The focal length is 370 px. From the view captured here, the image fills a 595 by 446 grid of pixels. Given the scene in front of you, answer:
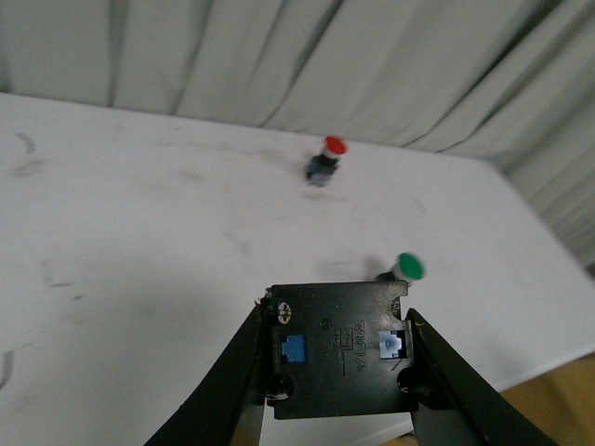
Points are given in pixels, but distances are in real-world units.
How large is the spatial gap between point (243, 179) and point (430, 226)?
1.096ft

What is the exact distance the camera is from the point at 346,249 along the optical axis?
518 mm

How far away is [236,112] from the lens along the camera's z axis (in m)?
0.56

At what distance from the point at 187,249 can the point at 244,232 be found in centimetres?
7.7

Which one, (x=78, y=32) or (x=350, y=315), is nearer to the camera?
(x=350, y=315)

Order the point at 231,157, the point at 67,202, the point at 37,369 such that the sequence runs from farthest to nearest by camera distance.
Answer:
the point at 231,157
the point at 67,202
the point at 37,369

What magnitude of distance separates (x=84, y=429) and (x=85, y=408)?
0.049 feet

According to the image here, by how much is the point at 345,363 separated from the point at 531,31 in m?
0.69

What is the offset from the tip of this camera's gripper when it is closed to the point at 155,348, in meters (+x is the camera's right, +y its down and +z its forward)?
(-0.136, 0.087, 0.229)

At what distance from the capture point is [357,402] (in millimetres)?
83

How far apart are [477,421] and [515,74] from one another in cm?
74.2

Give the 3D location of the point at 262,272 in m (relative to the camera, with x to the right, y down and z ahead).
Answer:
(-0.041, 0.052, 0.435)

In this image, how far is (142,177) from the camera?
0.45m

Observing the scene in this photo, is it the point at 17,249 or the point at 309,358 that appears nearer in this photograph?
the point at 309,358

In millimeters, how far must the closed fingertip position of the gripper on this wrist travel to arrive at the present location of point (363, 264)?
420

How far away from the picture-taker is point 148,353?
32.6 centimetres

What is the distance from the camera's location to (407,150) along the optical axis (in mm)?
789

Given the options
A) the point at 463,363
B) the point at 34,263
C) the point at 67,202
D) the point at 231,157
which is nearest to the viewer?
the point at 463,363

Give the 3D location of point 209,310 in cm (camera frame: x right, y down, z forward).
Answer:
(-9.0, 8.4, 37.7)

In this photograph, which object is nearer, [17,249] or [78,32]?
[17,249]

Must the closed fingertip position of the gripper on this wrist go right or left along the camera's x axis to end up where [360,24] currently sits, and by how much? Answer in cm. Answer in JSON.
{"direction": "right", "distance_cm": 7.3}

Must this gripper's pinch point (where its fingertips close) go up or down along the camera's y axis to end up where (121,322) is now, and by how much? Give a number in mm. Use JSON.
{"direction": "down", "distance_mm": 64}

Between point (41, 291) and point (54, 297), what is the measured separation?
0.041ft

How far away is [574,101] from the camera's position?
2.482 feet

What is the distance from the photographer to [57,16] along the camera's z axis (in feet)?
1.24

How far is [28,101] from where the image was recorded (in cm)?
45.0

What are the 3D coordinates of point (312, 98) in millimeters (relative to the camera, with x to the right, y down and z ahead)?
(23, -203, 581)
